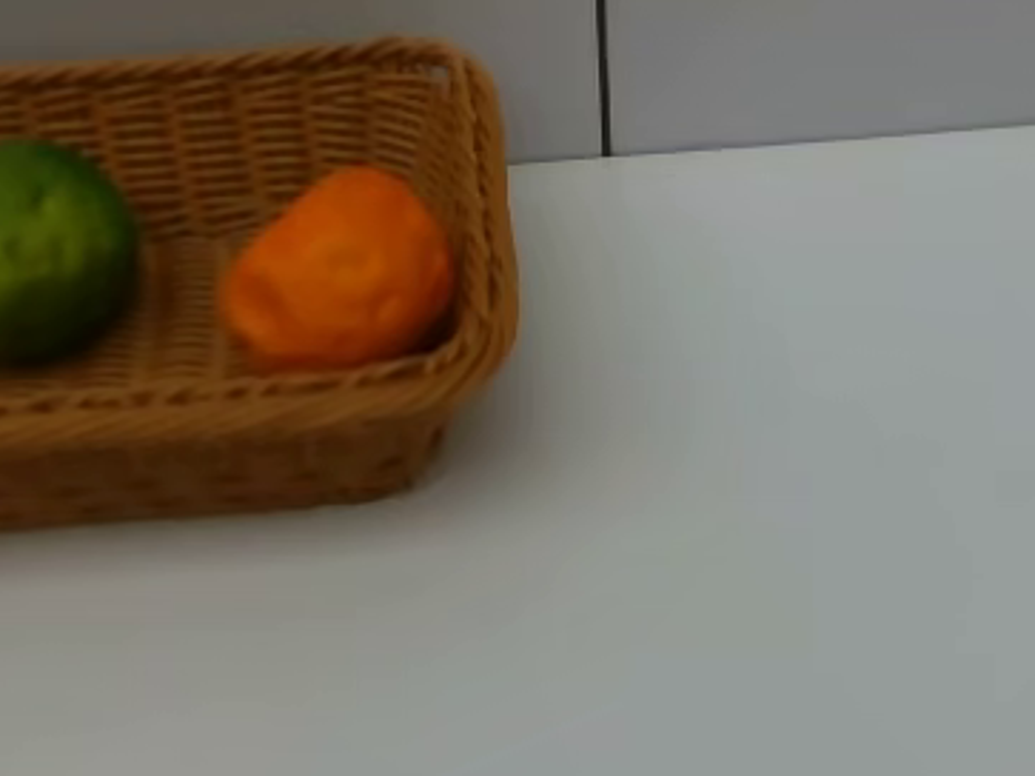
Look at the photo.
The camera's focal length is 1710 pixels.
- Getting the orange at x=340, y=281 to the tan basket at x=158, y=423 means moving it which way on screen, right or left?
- Left.
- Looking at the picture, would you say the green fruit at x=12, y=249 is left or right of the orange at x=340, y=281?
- Left.
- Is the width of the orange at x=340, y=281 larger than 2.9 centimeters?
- Yes.
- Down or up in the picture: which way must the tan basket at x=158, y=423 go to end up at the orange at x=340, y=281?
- Up.
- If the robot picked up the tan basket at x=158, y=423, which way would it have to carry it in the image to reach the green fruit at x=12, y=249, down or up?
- Up.
